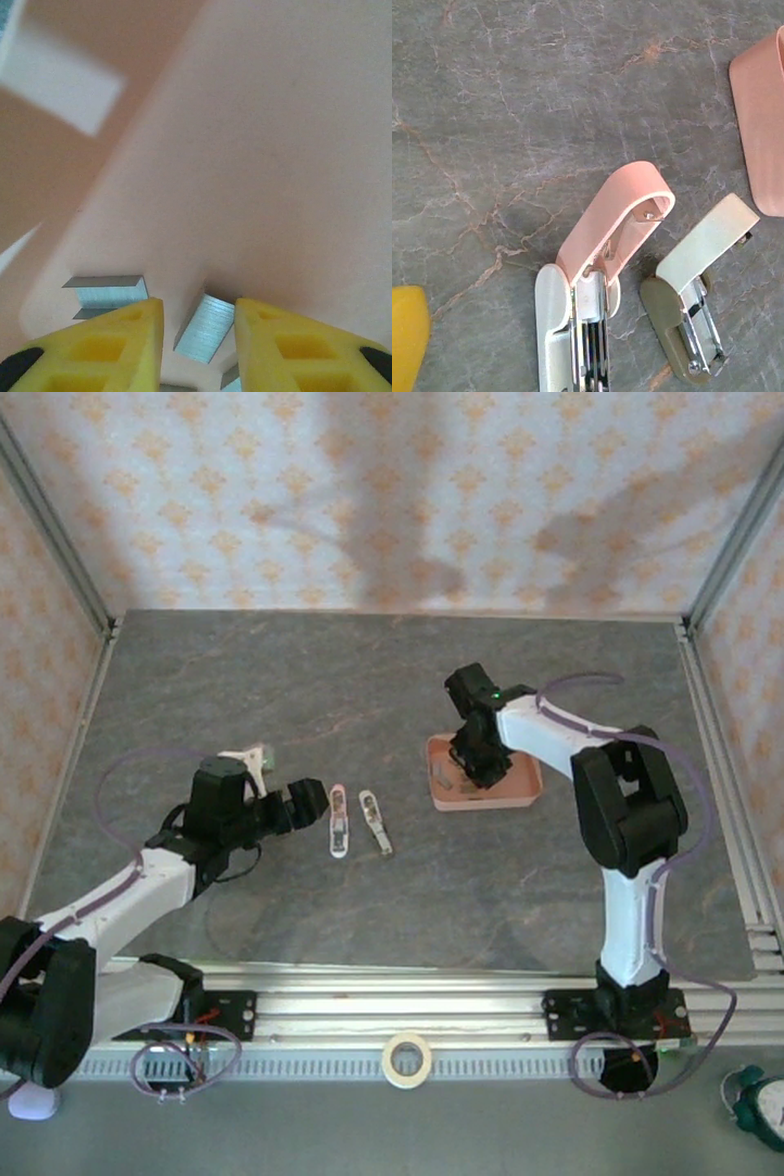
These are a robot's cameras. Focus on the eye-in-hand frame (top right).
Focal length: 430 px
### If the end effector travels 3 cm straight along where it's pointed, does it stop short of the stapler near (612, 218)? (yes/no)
Yes.

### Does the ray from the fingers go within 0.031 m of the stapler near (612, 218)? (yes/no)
Yes.

